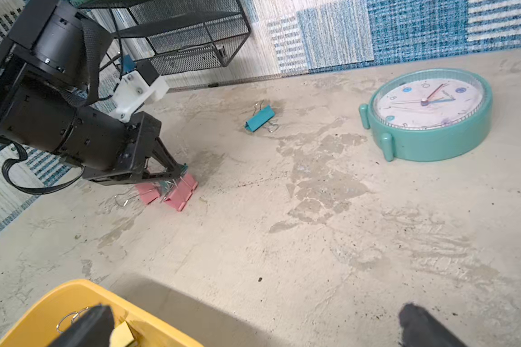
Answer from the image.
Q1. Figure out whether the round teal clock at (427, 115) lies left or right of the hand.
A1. right

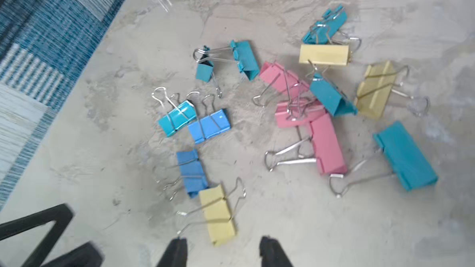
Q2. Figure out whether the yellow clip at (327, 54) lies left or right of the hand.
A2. right

